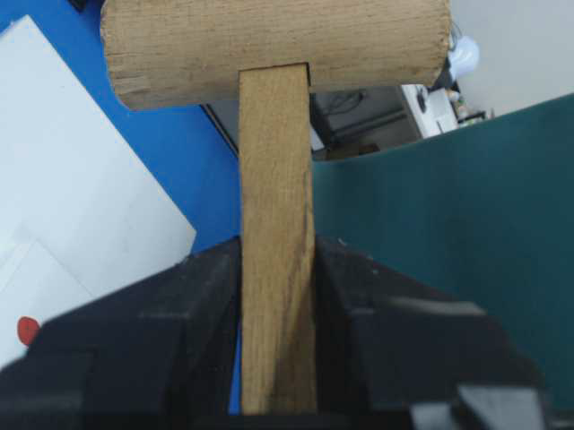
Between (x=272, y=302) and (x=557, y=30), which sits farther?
(x=557, y=30)

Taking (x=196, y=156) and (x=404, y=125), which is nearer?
(x=196, y=156)

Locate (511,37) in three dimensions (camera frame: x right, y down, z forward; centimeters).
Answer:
(85.0, -69.5, 217.0)

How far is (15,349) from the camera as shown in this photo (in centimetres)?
32.3

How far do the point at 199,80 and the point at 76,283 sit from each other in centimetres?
26.7

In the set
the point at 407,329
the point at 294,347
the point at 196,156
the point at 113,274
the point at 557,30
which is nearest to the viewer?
the point at 407,329

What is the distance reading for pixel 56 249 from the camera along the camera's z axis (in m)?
0.390

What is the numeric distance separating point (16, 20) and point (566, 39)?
215.7cm

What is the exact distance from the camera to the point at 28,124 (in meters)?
0.404

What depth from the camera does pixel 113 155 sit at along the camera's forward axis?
0.479 m

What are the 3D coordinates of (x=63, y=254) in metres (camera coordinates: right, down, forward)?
(-0.149, 0.021, 0.393)

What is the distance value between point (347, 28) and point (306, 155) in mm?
35

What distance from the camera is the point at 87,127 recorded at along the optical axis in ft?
1.514

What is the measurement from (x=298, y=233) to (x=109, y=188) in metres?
0.354

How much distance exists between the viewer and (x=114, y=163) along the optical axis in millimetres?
477

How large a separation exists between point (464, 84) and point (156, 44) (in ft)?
7.673

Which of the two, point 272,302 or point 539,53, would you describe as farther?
point 539,53

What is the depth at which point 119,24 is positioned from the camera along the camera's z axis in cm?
15.1

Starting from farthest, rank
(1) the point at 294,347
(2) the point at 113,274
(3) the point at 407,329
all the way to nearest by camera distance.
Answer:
(2) the point at 113,274
(1) the point at 294,347
(3) the point at 407,329

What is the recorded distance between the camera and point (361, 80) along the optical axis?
0.509 feet

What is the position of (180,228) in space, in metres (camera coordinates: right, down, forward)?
(-0.094, 0.005, 0.532)

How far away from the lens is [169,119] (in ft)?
1.907

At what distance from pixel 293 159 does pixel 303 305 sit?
36 millimetres
